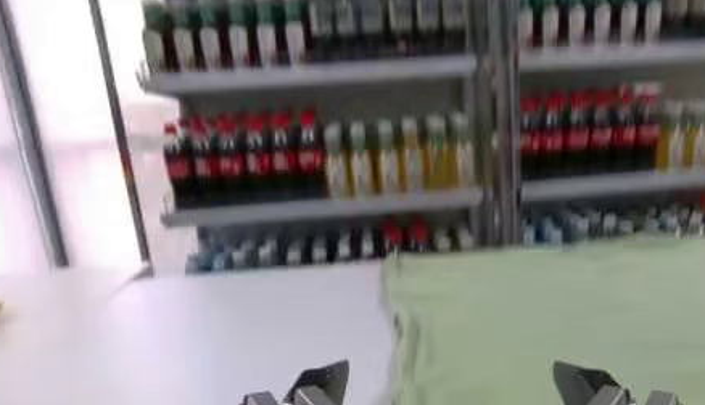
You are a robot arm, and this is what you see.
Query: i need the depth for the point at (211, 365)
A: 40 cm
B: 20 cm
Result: A
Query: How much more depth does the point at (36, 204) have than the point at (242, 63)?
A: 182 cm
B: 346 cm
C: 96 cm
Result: C
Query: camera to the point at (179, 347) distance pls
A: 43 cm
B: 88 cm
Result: A
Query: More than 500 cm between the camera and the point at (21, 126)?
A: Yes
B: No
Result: B
